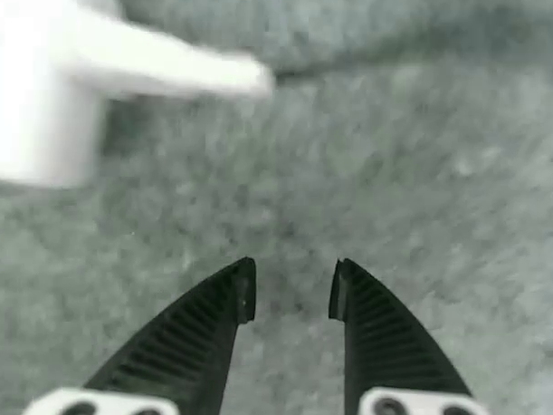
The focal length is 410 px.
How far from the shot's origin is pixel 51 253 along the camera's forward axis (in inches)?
4.82

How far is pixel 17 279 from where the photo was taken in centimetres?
12.3

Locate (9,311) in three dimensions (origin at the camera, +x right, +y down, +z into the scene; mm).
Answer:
(-80, 31, 124)

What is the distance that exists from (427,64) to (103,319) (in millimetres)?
131

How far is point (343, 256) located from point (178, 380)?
0.07 meters

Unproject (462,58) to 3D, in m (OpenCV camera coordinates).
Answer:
(0.061, -0.049, 0.132)

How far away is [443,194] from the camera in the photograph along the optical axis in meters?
0.14

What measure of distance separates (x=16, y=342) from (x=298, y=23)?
12.8cm

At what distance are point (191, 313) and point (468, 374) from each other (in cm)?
12.7

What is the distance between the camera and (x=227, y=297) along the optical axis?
4.37 inches

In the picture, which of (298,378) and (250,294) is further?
(298,378)

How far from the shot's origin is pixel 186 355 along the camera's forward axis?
0.09 m

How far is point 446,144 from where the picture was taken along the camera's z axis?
0.14 meters

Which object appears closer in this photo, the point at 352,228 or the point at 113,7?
the point at 113,7

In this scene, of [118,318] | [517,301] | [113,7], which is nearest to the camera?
[113,7]

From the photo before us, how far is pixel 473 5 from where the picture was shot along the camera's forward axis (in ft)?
0.42

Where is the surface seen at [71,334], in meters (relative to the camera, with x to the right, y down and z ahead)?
(-0.064, 0.040, 0.130)

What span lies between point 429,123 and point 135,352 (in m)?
0.11

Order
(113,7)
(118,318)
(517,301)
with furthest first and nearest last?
(517,301), (118,318), (113,7)

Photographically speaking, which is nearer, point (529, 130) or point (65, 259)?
point (65, 259)

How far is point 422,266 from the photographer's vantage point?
150mm

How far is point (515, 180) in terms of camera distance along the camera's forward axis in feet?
0.48
